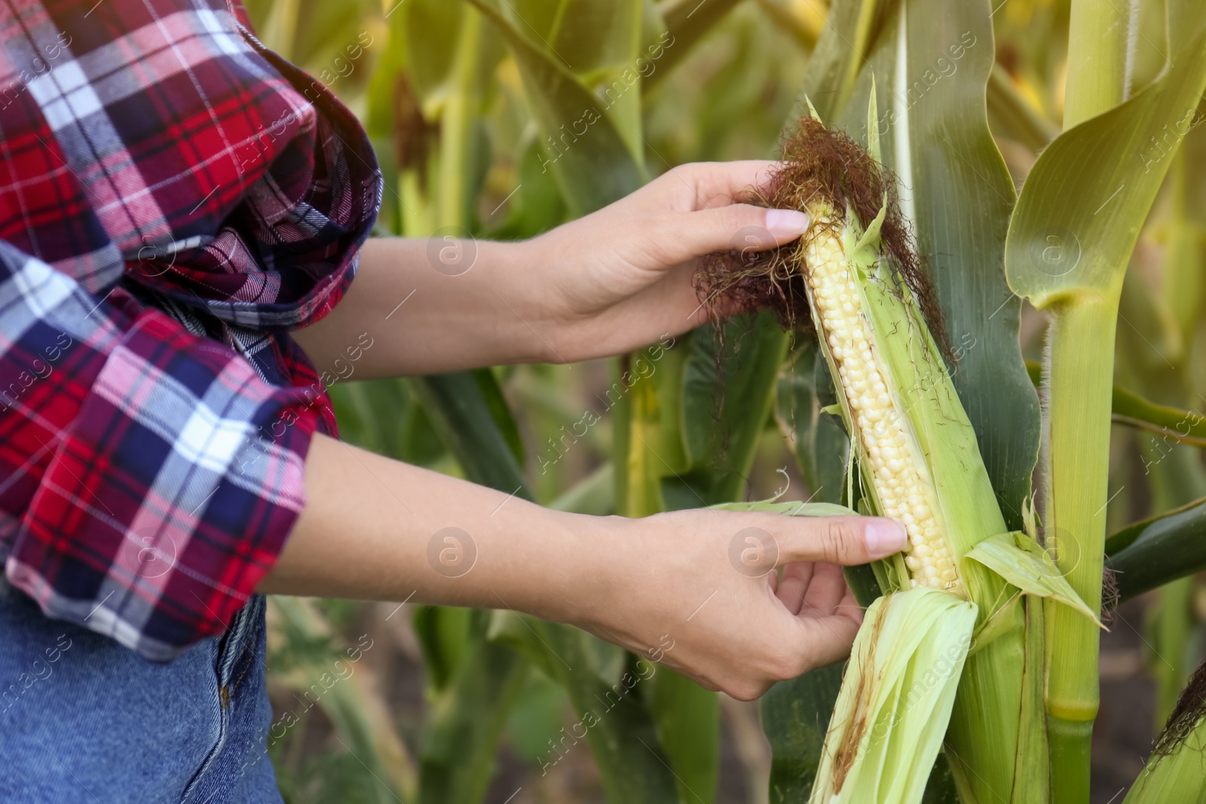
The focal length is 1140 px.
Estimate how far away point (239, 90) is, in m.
0.38
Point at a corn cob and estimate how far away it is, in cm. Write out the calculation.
Position in the image: (876, 411)
Opposite edges: (814, 212), (941, 588)
Size in pixels = √((941 - 814)² + (588 - 212)²) = 397 px
Real size ≈ 15.5 cm
Depth = focal length · real size / size in pixels = 1140 · 15.5 / 397 = 44.5 cm
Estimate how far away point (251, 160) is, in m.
0.38
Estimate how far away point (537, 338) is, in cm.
53.9
